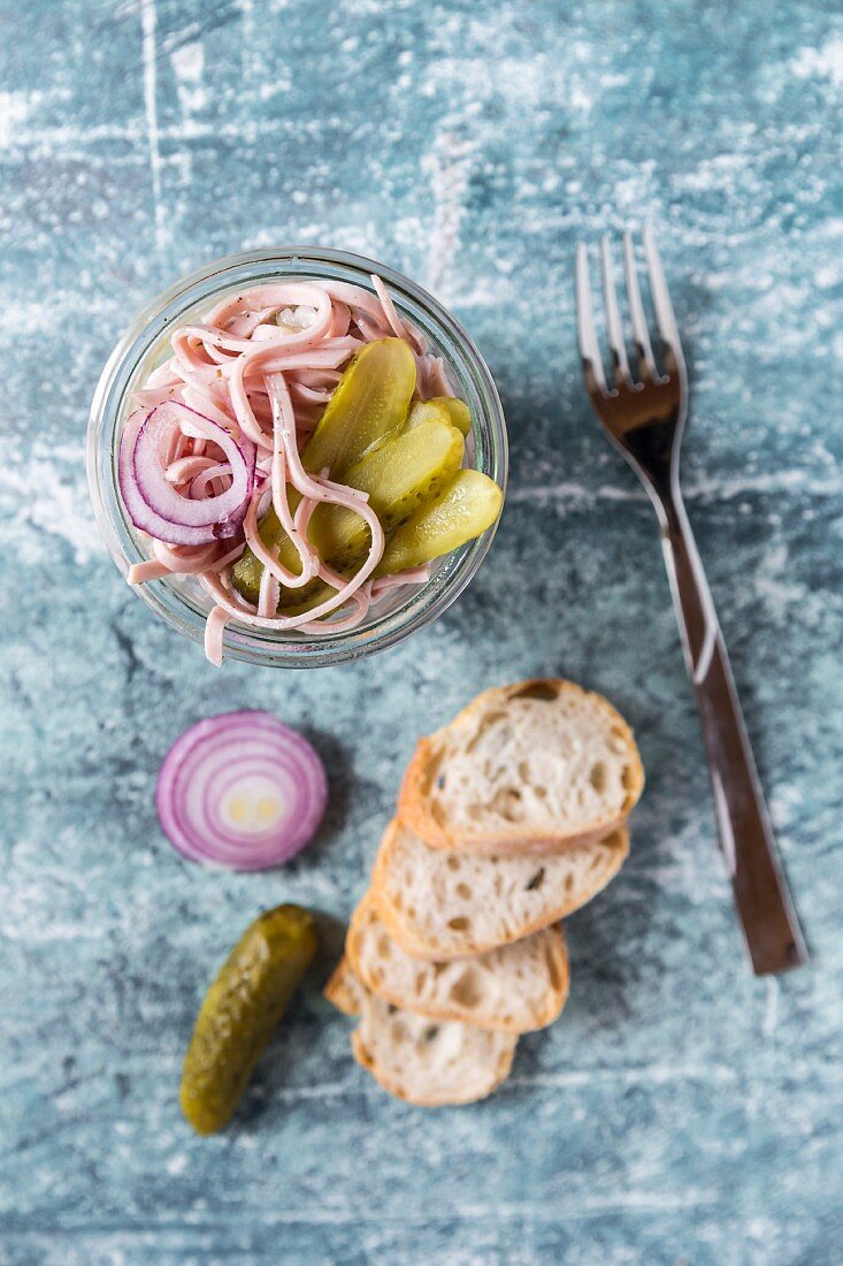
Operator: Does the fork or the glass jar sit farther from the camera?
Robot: Farther: the fork
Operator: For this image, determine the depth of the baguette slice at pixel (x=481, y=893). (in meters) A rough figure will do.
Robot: Somewhere near 0.44 meters.
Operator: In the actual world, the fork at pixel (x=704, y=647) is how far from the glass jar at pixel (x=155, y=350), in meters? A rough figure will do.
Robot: roughly 0.17 meters
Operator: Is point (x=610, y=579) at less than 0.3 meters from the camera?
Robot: no
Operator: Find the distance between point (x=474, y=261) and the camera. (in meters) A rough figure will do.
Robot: Point (x=474, y=261) sits about 0.44 meters away.
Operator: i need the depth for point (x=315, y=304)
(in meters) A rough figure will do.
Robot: Roughly 0.36 meters.
